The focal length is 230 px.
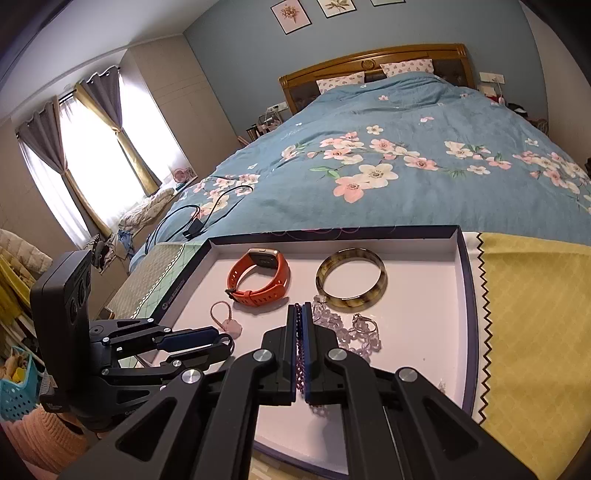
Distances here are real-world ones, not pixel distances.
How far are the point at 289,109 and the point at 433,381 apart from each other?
250.6 centimetres

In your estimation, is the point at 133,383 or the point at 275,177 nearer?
the point at 133,383

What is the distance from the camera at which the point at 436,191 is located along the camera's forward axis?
343mm

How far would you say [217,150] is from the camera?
7.929 feet

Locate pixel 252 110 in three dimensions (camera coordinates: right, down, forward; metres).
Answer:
(-0.520, -1.727, 2.260)

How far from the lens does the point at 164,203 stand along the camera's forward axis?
194.8cm

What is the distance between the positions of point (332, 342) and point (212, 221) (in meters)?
0.696

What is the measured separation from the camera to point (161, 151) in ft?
6.927

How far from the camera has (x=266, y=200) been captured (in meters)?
0.507

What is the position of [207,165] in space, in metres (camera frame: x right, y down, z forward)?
(-1.030, -1.040, 2.345)

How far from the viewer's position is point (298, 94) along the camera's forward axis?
5.988ft

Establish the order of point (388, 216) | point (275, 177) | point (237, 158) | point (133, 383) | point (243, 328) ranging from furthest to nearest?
point (237, 158), point (275, 177), point (388, 216), point (243, 328), point (133, 383)

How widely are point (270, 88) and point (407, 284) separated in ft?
8.529

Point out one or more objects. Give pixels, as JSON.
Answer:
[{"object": "black cable", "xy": [194, 228]}]

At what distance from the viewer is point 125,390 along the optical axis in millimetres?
97

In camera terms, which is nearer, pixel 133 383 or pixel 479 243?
pixel 133 383

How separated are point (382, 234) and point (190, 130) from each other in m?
2.658

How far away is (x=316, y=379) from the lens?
7.1 centimetres
